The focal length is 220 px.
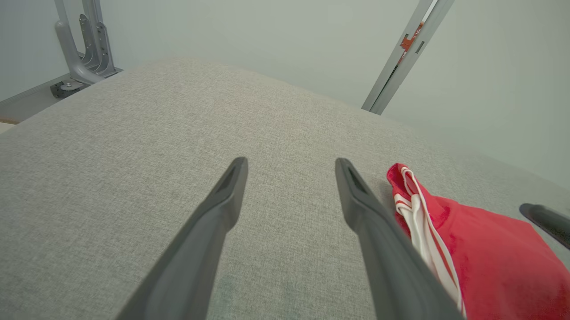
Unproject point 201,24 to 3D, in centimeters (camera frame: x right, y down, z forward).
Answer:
(-27.0, -41.1, 67.9)

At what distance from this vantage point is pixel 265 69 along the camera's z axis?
730 mm

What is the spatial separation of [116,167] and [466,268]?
1.120 feet

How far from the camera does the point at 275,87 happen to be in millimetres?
411

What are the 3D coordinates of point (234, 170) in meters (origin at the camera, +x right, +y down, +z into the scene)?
(-0.023, 0.008, 0.095)

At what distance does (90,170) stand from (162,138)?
0.071 m

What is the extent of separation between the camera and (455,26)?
567 millimetres

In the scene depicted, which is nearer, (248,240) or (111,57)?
(248,240)

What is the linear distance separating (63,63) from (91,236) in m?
0.840

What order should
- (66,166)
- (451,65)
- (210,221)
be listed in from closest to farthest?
(210,221)
(66,166)
(451,65)

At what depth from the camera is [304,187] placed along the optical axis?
23.6 cm

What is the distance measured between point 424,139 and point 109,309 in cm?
48.5

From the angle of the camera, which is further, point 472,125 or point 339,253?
point 472,125

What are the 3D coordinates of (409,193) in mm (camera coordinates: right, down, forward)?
(131, 43, 229)

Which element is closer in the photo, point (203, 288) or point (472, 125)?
point (203, 288)

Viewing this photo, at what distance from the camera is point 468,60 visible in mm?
608

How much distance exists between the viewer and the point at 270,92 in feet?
1.261

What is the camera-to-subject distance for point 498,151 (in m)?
0.754

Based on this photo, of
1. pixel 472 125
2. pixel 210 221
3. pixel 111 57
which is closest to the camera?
pixel 210 221

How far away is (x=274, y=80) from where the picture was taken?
43.9cm

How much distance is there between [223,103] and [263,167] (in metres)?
0.133

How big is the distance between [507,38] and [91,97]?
3.082ft

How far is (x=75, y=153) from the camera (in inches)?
7.91
